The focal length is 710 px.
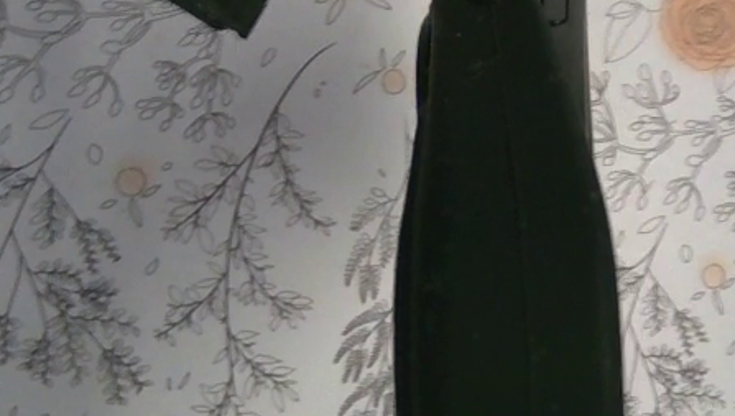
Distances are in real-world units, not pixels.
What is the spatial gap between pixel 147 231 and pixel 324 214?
0.181 ft

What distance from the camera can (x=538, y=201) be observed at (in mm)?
57

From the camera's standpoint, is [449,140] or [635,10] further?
[635,10]

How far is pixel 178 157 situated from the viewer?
243 mm

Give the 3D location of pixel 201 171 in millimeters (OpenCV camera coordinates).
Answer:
(-52, -12, 243)

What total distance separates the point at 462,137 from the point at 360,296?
0.187 metres

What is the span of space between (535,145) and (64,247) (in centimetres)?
21.2

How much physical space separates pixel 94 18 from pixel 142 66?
0.021m

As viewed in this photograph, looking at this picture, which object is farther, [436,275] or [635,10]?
[635,10]

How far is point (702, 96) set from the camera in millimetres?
247

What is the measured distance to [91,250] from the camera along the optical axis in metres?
0.242

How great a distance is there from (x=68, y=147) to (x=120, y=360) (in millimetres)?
69

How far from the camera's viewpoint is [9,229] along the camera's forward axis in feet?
0.794

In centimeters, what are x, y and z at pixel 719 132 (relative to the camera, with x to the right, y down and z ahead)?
(13.1, -2.8, 24.7)

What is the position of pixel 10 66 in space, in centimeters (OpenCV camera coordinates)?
(-10.9, -4.5, 24.2)

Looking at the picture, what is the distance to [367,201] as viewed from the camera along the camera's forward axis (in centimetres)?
24.4

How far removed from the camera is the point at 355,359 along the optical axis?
24.4cm

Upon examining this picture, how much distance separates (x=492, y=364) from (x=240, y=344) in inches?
7.82

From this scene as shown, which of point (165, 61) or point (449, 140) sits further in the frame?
point (165, 61)

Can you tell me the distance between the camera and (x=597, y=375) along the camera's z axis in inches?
2.09

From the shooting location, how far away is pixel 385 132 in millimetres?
244
